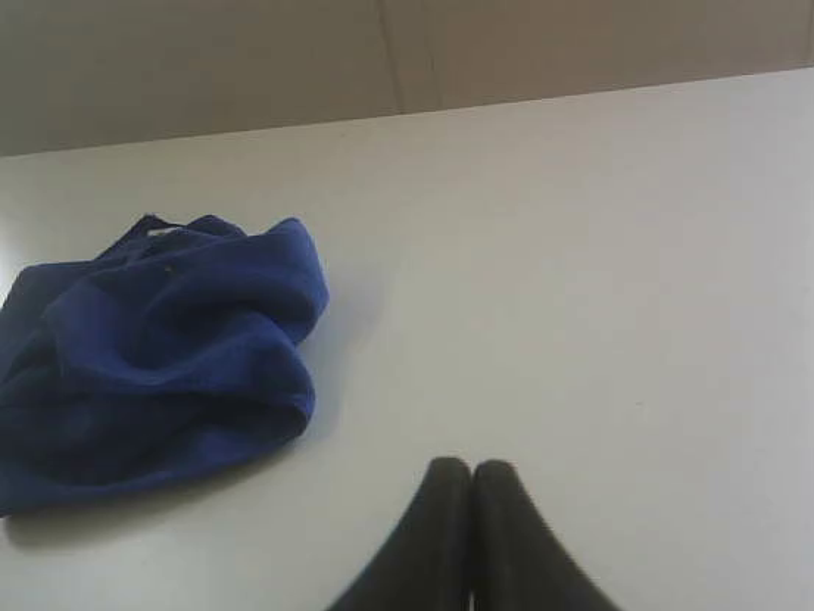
How far ahead of the fingertips, in the direction they point, is the blue cloth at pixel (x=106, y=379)?
1: 0.104 m
2: 0.209 m
2
what's the side-to-side gap from the fingers to the blue cloth
1: 0.167 m right
2: 0.167 m left
2
